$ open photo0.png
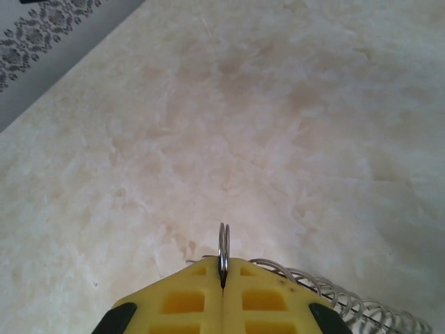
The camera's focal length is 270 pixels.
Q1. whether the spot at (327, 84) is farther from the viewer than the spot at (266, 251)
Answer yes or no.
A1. yes

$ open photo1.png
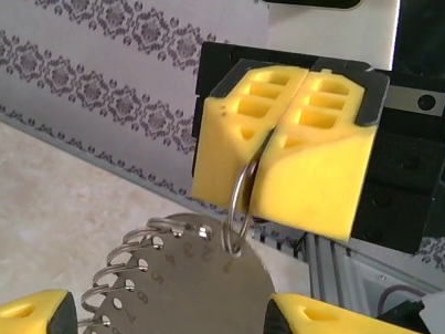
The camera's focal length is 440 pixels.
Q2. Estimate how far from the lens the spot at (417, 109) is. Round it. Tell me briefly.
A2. Depth: 18 centimeters.

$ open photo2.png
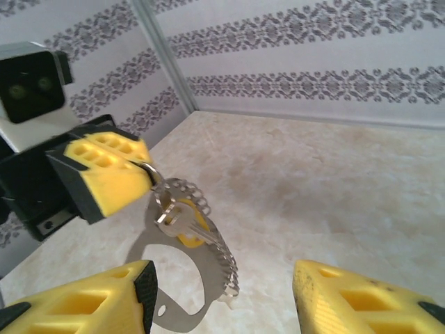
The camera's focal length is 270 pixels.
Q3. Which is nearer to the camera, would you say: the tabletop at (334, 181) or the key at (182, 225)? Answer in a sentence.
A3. The nearer one is the key.

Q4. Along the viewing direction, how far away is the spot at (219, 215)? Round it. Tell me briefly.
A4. 53 centimeters.

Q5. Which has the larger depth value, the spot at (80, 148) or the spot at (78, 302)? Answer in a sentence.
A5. The spot at (80, 148) is deeper.

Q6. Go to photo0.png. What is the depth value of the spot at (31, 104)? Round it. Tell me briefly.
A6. Looks like 59 centimeters.

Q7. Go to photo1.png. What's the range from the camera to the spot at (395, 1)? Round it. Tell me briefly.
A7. 17 centimeters.

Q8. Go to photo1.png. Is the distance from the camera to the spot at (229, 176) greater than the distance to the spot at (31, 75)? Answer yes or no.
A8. no

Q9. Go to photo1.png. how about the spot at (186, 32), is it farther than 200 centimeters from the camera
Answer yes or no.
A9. no

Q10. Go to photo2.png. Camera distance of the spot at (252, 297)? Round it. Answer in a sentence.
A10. It's 39 centimeters away.

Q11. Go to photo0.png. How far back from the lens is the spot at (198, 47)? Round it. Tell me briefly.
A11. 46 centimeters or so.

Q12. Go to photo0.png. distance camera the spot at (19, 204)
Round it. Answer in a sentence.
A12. The camera is 41 centimeters from the spot at (19, 204).

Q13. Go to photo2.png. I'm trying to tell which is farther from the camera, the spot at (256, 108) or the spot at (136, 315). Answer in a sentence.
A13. The spot at (256, 108), it's more distant.

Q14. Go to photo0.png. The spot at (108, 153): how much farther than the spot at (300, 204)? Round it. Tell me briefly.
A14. About 13 centimeters further away.

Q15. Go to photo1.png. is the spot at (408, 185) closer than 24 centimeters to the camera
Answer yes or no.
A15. yes

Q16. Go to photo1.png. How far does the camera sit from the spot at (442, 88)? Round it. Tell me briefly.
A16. About 17 centimeters from the camera.

